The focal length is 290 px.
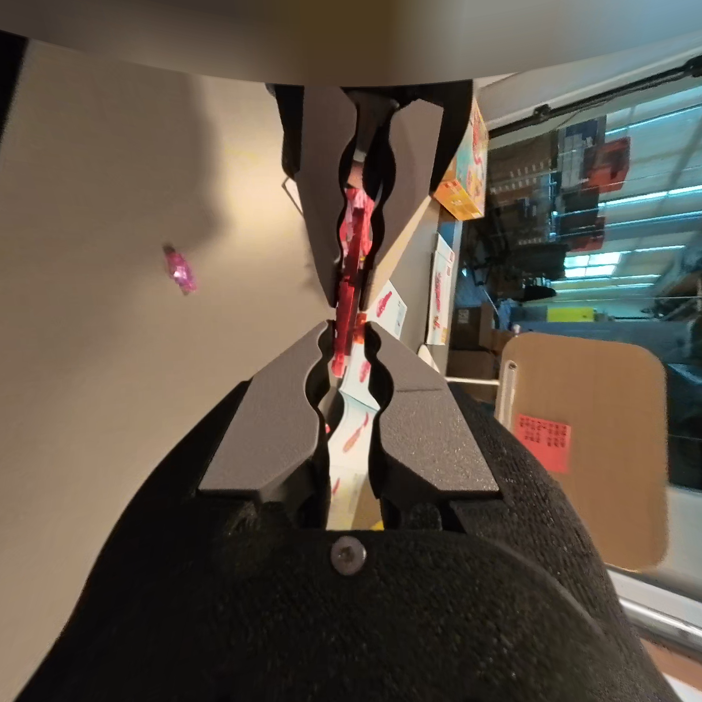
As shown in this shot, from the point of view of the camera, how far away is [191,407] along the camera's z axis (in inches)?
8.75

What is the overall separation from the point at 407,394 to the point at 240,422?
0.161 ft

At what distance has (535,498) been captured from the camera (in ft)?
0.20

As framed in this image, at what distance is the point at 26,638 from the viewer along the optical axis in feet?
0.51

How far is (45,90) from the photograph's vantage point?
0.498 ft

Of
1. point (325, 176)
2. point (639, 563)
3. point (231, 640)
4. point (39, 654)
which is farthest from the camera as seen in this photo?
point (639, 563)

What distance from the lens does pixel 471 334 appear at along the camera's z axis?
3.04 meters

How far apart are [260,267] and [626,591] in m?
4.68

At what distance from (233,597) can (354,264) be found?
5.00 inches

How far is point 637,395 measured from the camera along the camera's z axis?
1.550 ft

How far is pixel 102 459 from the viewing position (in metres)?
0.18

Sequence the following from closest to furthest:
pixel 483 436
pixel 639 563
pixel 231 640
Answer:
pixel 231 640, pixel 483 436, pixel 639 563

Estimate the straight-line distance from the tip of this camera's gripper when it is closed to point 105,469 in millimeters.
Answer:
176

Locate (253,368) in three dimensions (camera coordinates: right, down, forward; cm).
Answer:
(-8.8, 1.6, 26.6)

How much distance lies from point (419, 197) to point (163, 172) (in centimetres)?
17.6

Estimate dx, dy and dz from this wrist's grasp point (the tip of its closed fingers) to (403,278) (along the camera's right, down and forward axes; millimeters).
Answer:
(91, -112, 358)

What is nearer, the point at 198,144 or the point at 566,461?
the point at 198,144

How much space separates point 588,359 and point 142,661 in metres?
0.64

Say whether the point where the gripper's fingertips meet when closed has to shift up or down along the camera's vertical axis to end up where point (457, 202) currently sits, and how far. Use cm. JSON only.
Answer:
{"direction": "up", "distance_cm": 30.4}

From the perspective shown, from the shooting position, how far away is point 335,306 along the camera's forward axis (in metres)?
0.15

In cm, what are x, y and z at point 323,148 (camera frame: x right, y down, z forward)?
(-1.2, -9.2, 13.3)

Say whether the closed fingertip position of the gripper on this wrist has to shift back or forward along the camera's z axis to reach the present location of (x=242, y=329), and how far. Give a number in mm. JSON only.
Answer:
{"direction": "forward", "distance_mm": 102}

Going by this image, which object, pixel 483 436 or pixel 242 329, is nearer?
pixel 483 436

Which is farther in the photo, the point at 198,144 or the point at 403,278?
the point at 403,278

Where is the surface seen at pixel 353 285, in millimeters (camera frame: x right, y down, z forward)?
(1, -32, 143)

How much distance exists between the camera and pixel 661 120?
3.15m

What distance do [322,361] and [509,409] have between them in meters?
0.49
